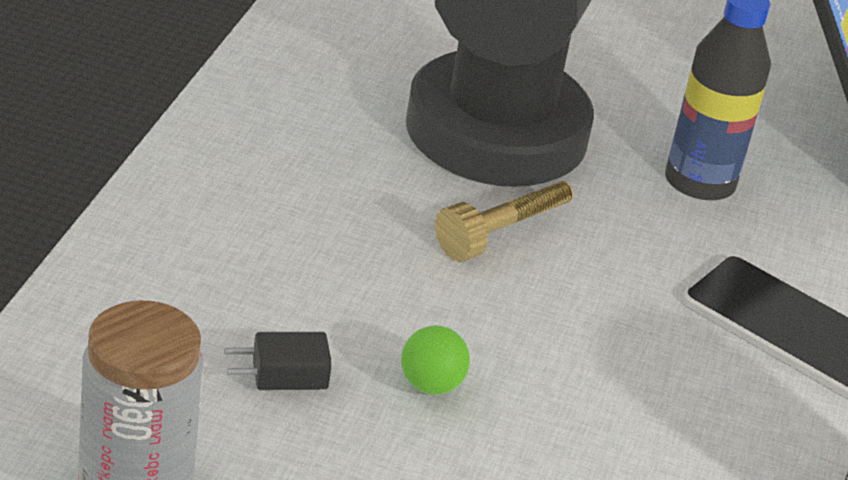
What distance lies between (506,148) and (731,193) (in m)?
0.176

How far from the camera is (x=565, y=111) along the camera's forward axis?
4.793 ft

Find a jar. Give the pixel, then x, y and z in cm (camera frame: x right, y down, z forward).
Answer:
(140, 394), at (-15.1, 8.2, 107.5)

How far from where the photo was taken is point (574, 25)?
134.9cm

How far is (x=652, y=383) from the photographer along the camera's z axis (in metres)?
1.288

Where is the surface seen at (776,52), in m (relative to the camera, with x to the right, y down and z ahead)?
(0.286, -0.152, 1.636)

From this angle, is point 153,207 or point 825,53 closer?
point 153,207

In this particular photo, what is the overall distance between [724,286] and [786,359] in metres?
0.074

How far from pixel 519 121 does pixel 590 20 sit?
0.233m

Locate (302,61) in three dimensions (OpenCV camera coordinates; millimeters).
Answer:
(-92, -136, 1531)

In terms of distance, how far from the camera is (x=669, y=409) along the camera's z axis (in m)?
1.271

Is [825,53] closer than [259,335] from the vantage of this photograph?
No

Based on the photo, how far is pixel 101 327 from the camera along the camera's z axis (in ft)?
3.567

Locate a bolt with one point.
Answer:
(474, 226)

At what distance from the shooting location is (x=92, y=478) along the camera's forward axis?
1.121 meters

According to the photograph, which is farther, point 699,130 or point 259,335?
point 699,130

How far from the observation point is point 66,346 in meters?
1.241

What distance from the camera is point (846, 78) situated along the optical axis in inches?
56.03

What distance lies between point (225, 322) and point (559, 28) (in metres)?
0.301
